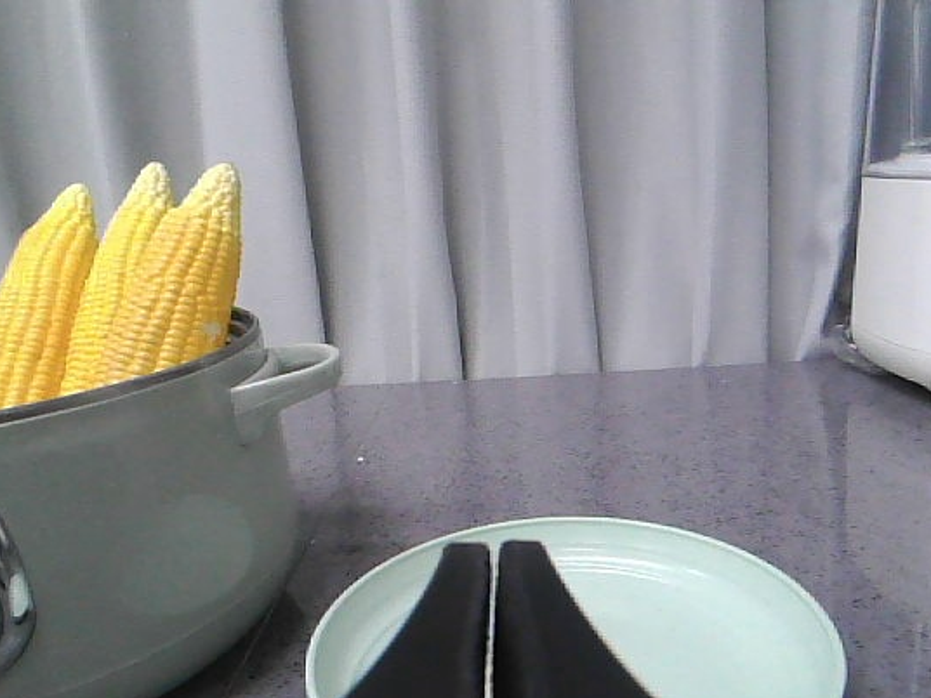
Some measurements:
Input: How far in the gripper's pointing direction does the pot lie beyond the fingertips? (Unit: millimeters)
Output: around 160 mm
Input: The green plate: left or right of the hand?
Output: right
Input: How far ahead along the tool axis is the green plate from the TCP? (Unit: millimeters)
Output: around 183 mm
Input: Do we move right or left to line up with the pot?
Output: left
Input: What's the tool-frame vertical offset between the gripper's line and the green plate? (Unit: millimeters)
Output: down by 146 mm
